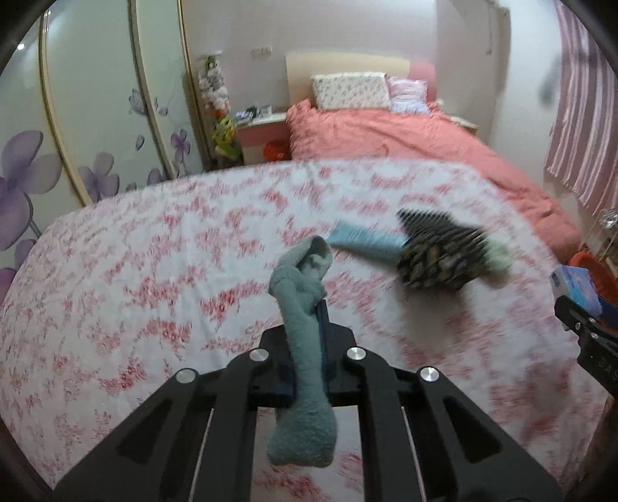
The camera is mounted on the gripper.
At which pixel can you see a grey-green sock, and how far away, in cm?
(x=305, y=348), 8.5 cm

Where in the image do you see a floral bedspread, and how far from the camera (in cm)?
(x=135, y=270), 24.0 cm

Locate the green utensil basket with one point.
The camera can't see the green utensil basket from here.

How much distance separates the camera from pixel (x=232, y=58) (cm)? Tell me briefly.
I'd estimate 151.0 cm.

Estimate the distance between the camera and pixel (x=170, y=240). Use cm. Tell me briefly.
Maybe 27.6 cm.

